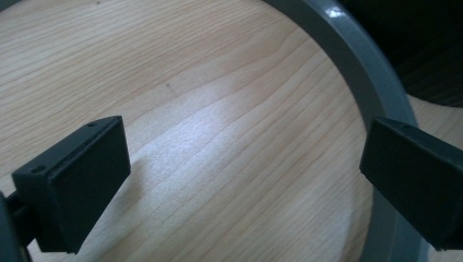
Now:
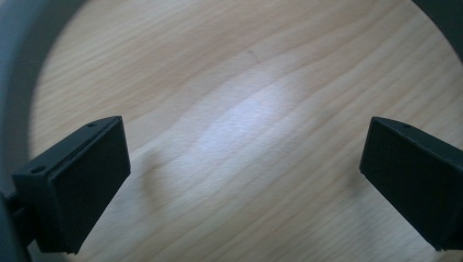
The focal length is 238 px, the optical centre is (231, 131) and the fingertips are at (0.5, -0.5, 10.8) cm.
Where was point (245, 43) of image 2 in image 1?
[163, 76]
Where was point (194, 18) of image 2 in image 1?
[110, 50]
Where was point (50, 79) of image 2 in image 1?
out of view
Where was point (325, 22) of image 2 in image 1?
[240, 57]
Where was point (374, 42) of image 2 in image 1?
[283, 75]
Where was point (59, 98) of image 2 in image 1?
out of view
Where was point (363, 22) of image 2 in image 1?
[274, 57]
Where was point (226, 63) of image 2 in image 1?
[143, 97]
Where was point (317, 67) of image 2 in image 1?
[233, 99]
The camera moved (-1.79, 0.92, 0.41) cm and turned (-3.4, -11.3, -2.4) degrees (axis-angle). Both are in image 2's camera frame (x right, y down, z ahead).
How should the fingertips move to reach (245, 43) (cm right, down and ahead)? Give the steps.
Same point in image 1: (163, 76)
Lens distortion: small
Corrected for the turn = (163, 76) rotated by (3.4, 11.3, 2.4) degrees = (214, 61)
Shift in x = 214 - 245 = -31 px
Pixels from centre = 214 - 231 = -17 px
Depth = (focal length · move right - pixels from centre · move ahead) / shift = (238 · (-1.79) - (-17) · 0.41) / (-31) = (-426.02 - (-6.97)) / (-31) = -419.05 / (-31) = 13.5 cm
Right of the camera = (x - centre x) · depth / focal length = (245 - 231) · 13.5 / 238 = 0.8 cm
Down from the camera = (y - centre y) · depth / focal length = (43 - 131) · 13.5 / 238 = -5.0 cm
From the fingertips = (right, down, depth) - fingertips = (0.8, -5.0, 13.5) - (0.5, -0.5, 10.8) = (0.3, -4.5, 2.7) cm
Between the fingers? no
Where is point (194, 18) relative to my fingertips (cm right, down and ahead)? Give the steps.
Same point in image 1: (110, 50)
Lens distortion: small
Corrected for the turn = (110, 50) rotated by (3.4, 11.3, 2.4) degrees = (166, 37)
Shift in x = 166 - 194 = -28 px
Pixels from centre = 166 - 231 = -65 px
Depth = (focal length · move right - pixels from centre · move ahead) / shift = (238 · (-1.79) - (-65) · 0.41) / (-28) = (-426.02 - (-26.65)) / (-28) = -399.37 / (-28) = 14.3 cm
Right of the camera = (x - centre x) · depth / focal length = (194 - 231) · 14.3 / 238 = -2.2 cm
Down from the camera = (y - centre y) · depth / focal length = (18 - 131) · 14.3 / 238 = -6.8 cm
From the fingertips = (right, down, depth) - fingertips = (-2.2, -6.8, 14.3) - (0.5, -0.5, 10.8) = (-2.7, -6.3, 3.5) cm
Between the fingers? no
